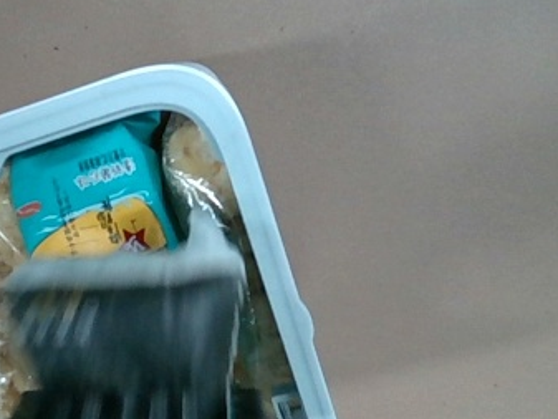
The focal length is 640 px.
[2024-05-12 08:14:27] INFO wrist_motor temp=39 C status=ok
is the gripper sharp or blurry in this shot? blurry, looks like motion blur
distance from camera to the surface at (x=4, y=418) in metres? roughly 0.209 m
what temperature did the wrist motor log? 39 c
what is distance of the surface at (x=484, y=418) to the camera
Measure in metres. roughly 0.323 m
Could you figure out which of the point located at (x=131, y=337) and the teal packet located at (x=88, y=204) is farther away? the teal packet
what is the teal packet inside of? a white-rimmed bin
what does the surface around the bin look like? plain brownish-beige surface
